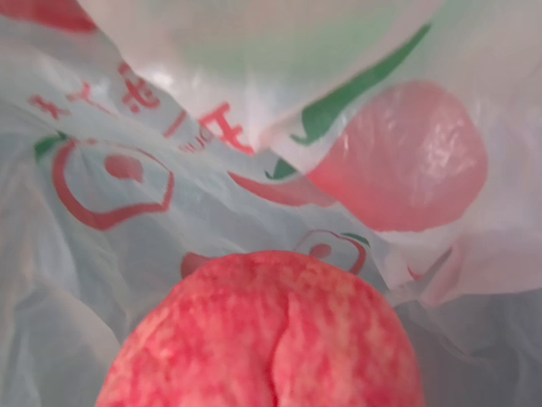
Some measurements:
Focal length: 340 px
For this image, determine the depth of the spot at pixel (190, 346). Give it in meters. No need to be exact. ~0.06 metres.
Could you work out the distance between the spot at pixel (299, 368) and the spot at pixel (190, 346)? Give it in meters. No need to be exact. ~0.02 metres.
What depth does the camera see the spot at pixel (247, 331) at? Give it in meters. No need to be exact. ~0.06 metres.
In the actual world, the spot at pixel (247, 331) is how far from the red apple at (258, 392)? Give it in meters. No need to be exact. ~0.01 metres.
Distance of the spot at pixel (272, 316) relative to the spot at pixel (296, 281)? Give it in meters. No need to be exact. ~0.01 metres.
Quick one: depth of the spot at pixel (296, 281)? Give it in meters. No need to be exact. ~0.07 metres.
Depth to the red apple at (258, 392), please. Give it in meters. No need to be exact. ~0.06 metres.
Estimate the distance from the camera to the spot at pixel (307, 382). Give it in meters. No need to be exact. ~0.06 metres.
